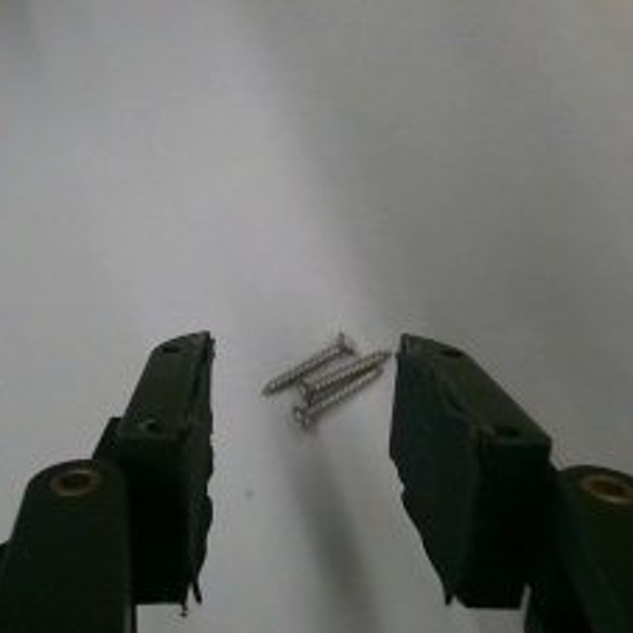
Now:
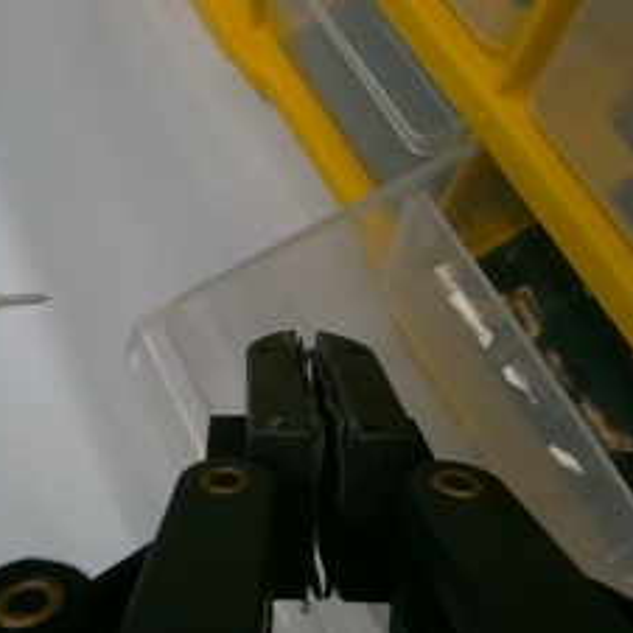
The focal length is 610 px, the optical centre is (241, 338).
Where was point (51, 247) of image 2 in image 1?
[390, 241]
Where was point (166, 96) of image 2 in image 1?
[581, 30]
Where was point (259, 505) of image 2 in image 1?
on the gripper
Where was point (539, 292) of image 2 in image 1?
out of view
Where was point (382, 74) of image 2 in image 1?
out of view
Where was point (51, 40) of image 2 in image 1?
out of view
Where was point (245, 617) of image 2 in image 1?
on the gripper
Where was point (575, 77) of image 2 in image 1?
out of view
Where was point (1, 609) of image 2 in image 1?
on the gripper
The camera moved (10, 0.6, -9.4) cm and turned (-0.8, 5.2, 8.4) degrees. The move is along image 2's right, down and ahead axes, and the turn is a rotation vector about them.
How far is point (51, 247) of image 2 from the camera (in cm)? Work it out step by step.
Match in image 1: (390, 241)
Lens distortion: small
Corrected for the turn = (390, 241) rotated by (0.8, -5.2, -8.4) degrees = (317, 218)
Shift in x = 317 - 51 = 266 px
Pixels from centre = 317 - 241 = 76 px
Depth = (focal length * move right - pixels from centre * move ahead) / shift = (610 * 10 - 76 * (-9.4)) / 266 = (6100 - (-714.4)) / 266 = 6814.4 / 266 = 25.6 cm
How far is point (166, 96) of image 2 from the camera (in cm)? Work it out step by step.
Match in image 1: (581, 30)
Lens distortion: small
Corrected for the turn = (581, 30) rotated by (0.8, -5.2, -8.4) degrees = (468, -9)
Shift in x = 468 - 166 = 302 px
Pixels from centre = 468 - 241 = 227 px
Depth = (focal length * move right - pixels from centre * move ahead) / shift = (610 * 10 - 227 * (-9.4)) / 302 = (6100 - (-2133.8)) / 302 = 8233.8 / 302 = 27.3 cm
